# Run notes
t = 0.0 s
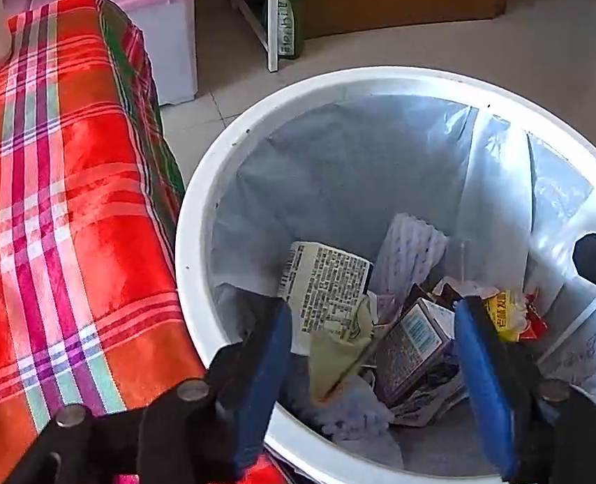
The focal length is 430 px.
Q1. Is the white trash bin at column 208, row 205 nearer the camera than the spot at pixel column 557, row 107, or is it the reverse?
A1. The white trash bin at column 208, row 205

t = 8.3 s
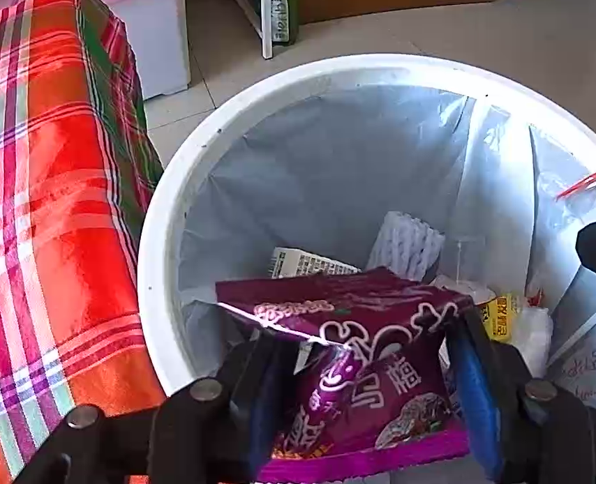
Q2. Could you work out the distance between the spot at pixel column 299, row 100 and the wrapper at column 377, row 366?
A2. 16.2 centimetres

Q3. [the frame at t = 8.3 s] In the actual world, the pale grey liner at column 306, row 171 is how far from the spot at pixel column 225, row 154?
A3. 6.1 centimetres

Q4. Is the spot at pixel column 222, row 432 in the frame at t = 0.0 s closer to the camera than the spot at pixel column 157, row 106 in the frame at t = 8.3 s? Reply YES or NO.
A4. YES

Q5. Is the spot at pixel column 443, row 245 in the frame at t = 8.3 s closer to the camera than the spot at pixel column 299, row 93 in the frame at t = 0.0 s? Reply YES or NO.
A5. NO

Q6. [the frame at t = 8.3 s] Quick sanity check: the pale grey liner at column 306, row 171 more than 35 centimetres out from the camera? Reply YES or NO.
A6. NO

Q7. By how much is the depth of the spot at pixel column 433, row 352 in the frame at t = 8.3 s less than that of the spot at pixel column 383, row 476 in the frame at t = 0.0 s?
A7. 2.5 centimetres

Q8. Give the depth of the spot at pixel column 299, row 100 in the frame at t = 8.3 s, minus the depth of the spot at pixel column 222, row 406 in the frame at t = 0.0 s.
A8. 13.9 centimetres

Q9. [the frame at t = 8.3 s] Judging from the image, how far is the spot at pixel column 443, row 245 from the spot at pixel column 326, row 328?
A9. 20.7 centimetres

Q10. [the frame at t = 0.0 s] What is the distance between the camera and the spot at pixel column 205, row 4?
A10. 119.8 centimetres

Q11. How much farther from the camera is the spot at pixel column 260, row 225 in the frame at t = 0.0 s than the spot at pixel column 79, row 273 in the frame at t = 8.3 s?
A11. 8.9 centimetres

